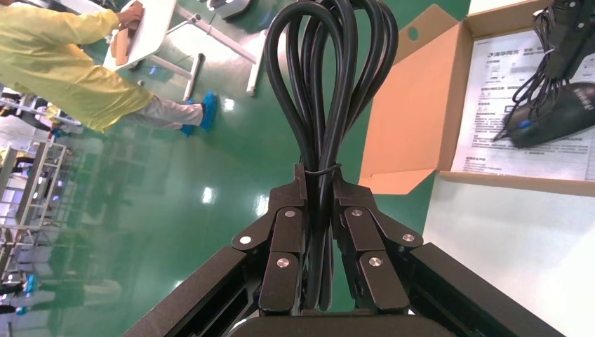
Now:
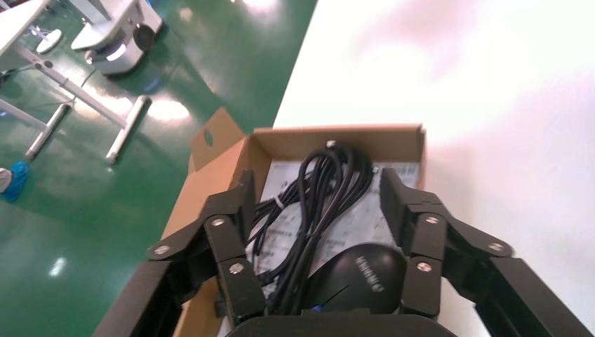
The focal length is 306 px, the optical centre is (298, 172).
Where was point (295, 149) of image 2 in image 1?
[501, 25]
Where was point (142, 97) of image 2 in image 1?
[263, 31]
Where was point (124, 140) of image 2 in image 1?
[257, 74]
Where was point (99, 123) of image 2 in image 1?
[232, 62]
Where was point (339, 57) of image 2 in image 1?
out of view
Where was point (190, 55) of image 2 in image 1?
out of view
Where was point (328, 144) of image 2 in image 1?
[539, 12]
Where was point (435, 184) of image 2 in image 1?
out of view
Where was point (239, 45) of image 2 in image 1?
out of view
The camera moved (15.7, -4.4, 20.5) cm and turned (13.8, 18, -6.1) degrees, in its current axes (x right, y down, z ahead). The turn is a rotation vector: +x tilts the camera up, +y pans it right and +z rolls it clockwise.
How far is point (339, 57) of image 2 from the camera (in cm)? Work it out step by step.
In image 1: out of view, so can't triangulate
Depth ≈ 41.0 cm
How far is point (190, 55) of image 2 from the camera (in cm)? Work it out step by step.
In image 1: out of view, so can't triangulate
Depth ≈ 209.5 cm
